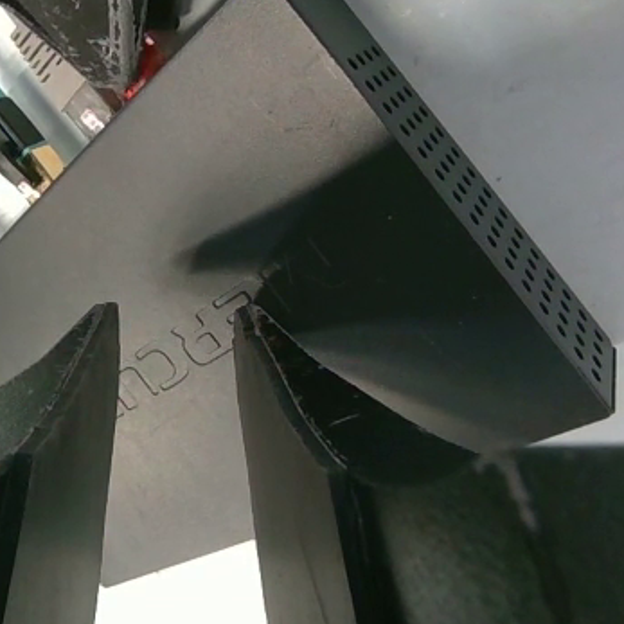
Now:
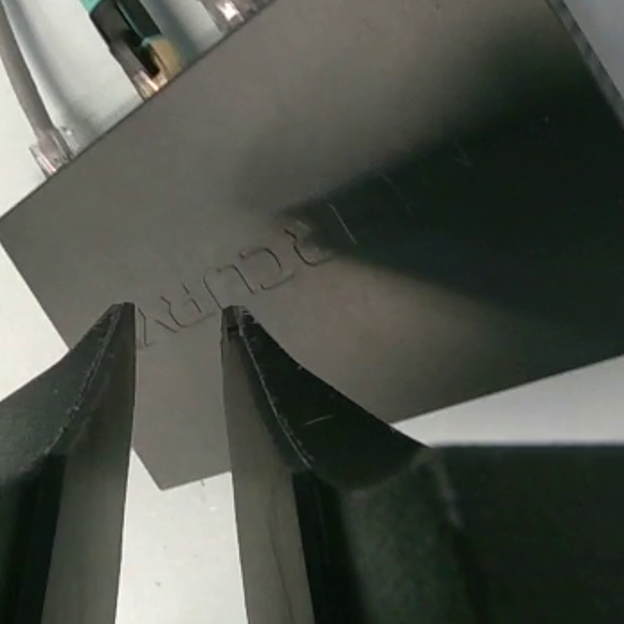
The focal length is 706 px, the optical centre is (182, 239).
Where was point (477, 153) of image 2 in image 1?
[332, 253]
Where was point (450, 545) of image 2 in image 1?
on the gripper
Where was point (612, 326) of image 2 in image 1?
[489, 422]
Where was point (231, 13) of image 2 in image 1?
[93, 122]
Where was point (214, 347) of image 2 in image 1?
[128, 448]
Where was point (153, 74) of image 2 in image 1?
[36, 182]
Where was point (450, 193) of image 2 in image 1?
[314, 293]
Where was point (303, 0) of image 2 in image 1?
[147, 111]
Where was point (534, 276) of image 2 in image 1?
[407, 373]
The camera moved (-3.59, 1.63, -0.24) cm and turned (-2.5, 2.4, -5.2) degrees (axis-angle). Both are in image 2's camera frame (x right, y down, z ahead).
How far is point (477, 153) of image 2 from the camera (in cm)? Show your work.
Match in image 1: (332, 253)
Lens distortion: small
With the camera's turn undone = (332, 253) rotated by (2.5, -2.4, 5.2) degrees = (301, 234)
Shift in x = 301 − 477 = -176 px
Pixels from centre = 301 − 182 = 119 px
Depth = (focal length × move right − pixels from centre × move ahead) / shift = (706 × (-3.59) − 119 × (-0.24)) / (-176) = (-2534.54 − (-28.56)) / (-176) = -2505.98 / (-176) = 14.2 cm
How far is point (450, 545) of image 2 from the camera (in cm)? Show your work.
Match in image 1: it moves with the camera, so can't triangulate
Depth ≈ 3.1 cm
